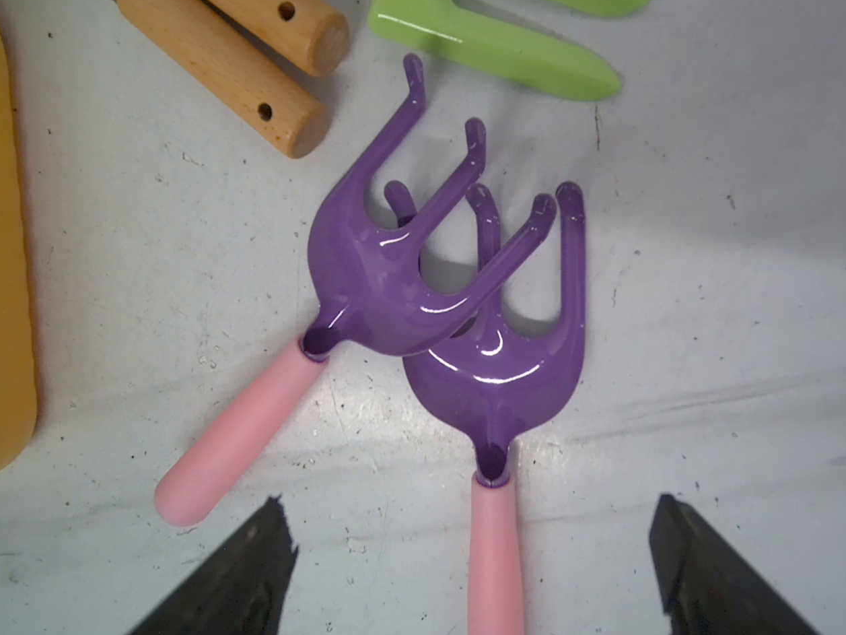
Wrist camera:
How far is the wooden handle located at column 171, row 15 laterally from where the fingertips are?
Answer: It's 10.8 centimeters to the left.
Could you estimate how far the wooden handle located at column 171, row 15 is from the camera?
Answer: The wooden handle located at column 171, row 15 sits about 15.8 centimeters away.
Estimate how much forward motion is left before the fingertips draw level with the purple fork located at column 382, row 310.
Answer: Still 8.3 centimeters.
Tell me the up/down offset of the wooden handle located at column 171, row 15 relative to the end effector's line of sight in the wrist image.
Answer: Just 9.1 centimeters up.
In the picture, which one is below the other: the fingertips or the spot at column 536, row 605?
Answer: In the picture, the spot at column 536, row 605 is below the fingertips.
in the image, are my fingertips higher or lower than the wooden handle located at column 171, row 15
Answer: In the image, the fingertips appear lower than the wooden handle located at column 171, row 15.
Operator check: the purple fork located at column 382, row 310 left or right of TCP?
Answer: Easy: left.
